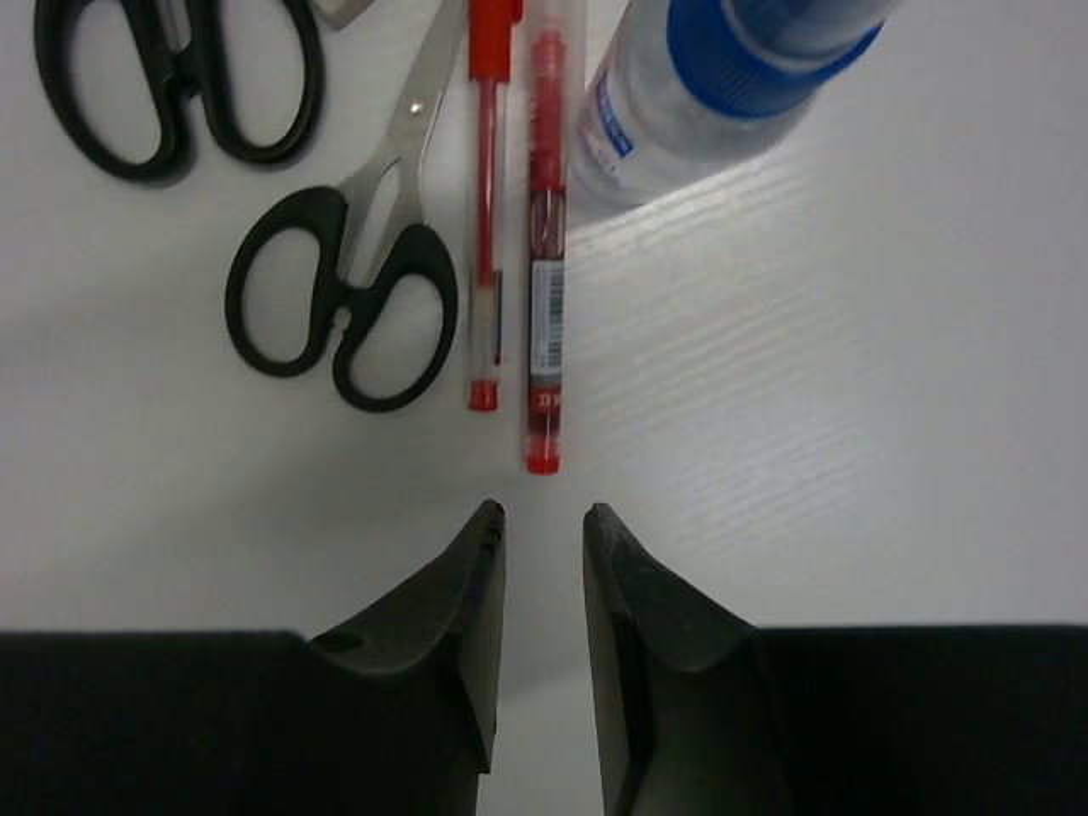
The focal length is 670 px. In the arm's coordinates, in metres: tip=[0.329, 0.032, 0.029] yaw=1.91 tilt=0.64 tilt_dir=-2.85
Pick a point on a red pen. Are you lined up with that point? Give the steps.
Red pen: at (485, 60)
Where the gripper would land if lowered straight down: (538, 468)
Error right in the image ≈ -0.013 m
Error up in the image ≈ 0.105 m
Image right, in the arm's axes = (cos(yaw), sin(yaw)) = (cos(1.91), sin(1.91)) = (-0.333, 0.943)
Image up, in the arm's axes = (-sin(yaw), cos(yaw)) = (-0.943, -0.333)
Move = error right · image right + error up · image up = -0.013 · (-0.333, 0.943) + 0.105 · (-0.943, -0.333) = (-0.095, -0.047) m
New position = tip + move = (0.329, 0.032) + (-0.095, -0.047) = (0.234, -0.015) m
Length of the move = √((-0.095)² + (-0.047)²) = 0.106 m
Lined up (within 0.02 m)? 0.106 ≥ 0.02, so no
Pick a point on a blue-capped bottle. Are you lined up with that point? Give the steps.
Blue-capped bottle: at (701, 84)
Where the gripper would land if lowered straight down: (538, 468)
Error right in the image ≈ 0.020 m
Error up in the image ≈ 0.078 m
Image right, in the arm's axes = (cos(yaw), sin(yaw)) = (cos(1.91), sin(1.91)) = (-0.333, 0.943)
Image up, in the arm's axes = (-sin(yaw), cos(yaw)) = (-0.943, -0.333)
Move = error right · image right + error up · image up = 0.020 · (-0.333, 0.943) + 0.078 · (-0.943, -0.333) = (-0.080, -0.007) m
New position = tip + move = (0.329, 0.032) + (-0.080, -0.007) = (0.249, 0.025) m
Length of the move = √((-0.080)² + (-0.007)²) = 0.080 m
Lined up (within 0.02 m)? 0.080 ≥ 0.02, so no
